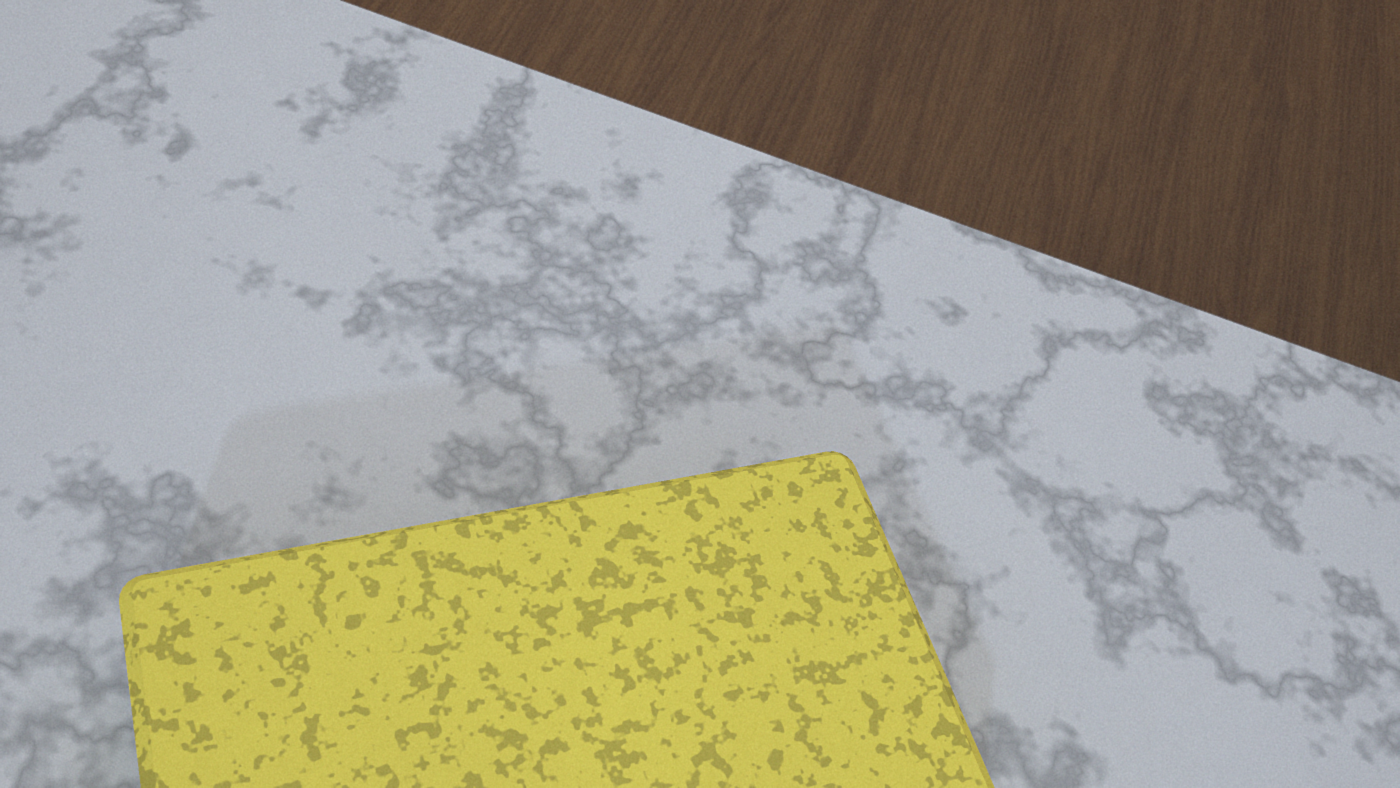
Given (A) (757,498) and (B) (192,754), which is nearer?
(B) (192,754)

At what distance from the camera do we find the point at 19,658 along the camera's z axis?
0.732ft

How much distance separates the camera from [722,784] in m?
0.203

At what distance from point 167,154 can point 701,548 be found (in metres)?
0.137

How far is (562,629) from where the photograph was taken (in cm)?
21.3

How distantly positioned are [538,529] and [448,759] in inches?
1.48

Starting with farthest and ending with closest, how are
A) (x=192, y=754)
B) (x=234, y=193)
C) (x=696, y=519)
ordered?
(x=234, y=193), (x=696, y=519), (x=192, y=754)

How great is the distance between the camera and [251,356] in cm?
26.2

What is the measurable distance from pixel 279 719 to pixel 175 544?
5.2cm

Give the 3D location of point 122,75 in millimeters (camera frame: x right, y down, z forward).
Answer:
(-113, -63, 295)

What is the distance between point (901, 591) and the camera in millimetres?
226

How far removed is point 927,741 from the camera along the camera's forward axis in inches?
8.36

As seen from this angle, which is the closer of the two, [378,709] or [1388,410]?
[378,709]

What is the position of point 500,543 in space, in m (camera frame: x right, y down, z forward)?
(-0.029, 0.022, 0.219)

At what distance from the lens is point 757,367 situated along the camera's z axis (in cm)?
28.0

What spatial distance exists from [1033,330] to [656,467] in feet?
0.279

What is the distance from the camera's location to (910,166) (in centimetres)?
141.8

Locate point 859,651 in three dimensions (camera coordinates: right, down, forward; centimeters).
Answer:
(2.3, 3.7, 21.9)

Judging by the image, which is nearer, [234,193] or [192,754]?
[192,754]

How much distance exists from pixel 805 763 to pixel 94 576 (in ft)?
0.372

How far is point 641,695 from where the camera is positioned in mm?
209

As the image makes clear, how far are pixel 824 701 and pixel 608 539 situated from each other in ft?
0.129

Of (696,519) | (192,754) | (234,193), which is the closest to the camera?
(192,754)
